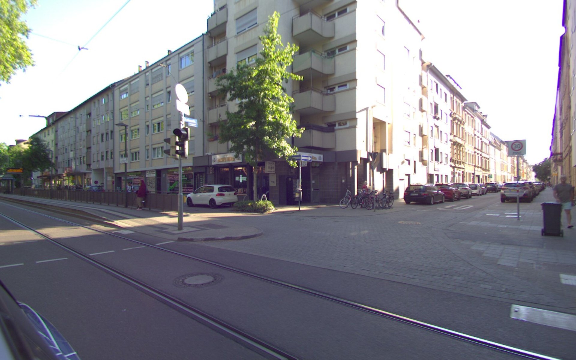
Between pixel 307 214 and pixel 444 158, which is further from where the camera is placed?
pixel 444 158

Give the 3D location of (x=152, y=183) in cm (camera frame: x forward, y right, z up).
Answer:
(3436, -1503, -52)

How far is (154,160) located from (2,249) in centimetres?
2823

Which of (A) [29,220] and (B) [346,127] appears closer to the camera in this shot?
(A) [29,220]

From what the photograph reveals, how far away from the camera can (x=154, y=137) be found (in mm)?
33917

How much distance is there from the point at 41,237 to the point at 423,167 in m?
33.2

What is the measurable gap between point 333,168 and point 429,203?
7.00 meters

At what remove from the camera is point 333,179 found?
72.6 feet

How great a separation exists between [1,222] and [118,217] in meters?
4.98

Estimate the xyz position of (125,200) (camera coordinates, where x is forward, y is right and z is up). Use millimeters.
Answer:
(16530, -8717, -1177)

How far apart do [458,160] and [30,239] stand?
1962 inches

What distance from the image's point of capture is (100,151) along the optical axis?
46.2 m

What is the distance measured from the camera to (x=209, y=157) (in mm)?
23620

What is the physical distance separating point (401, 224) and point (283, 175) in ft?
37.4

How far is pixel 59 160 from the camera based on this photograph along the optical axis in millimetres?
63277

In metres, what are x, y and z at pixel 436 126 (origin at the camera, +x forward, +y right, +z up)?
(37.69, 19.29, 6.39)

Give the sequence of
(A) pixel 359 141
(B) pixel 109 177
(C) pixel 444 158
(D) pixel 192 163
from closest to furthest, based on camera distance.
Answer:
(A) pixel 359 141
(D) pixel 192 163
(C) pixel 444 158
(B) pixel 109 177

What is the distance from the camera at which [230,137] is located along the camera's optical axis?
16.6 meters

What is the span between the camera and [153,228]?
33.3 ft

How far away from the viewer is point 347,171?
23.0 meters

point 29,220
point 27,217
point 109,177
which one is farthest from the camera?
point 109,177

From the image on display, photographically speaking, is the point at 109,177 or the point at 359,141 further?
the point at 109,177

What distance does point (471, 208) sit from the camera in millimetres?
17152
